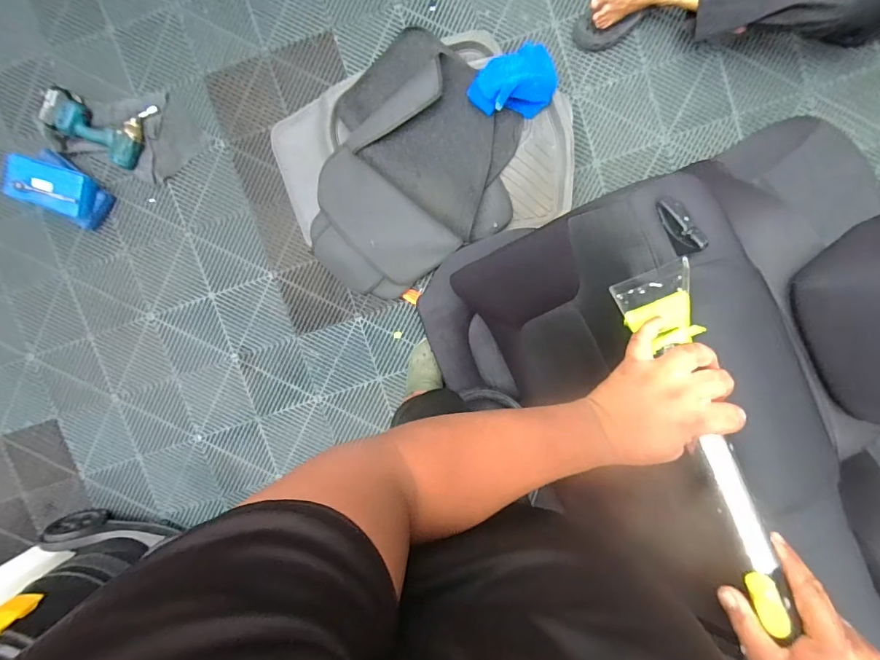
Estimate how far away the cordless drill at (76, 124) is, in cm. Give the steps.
Edges: (38, 110), (145, 138)
Actual size ≈ 30.7 cm
Apparent size = √((145 − 38)² + (138 − 110)²) = 111 px
Focal length ≈ 440 px
Depth = focal length × actual size ÷ apparent size = 440 × 30.7 ÷ 111 = 121.7 cm
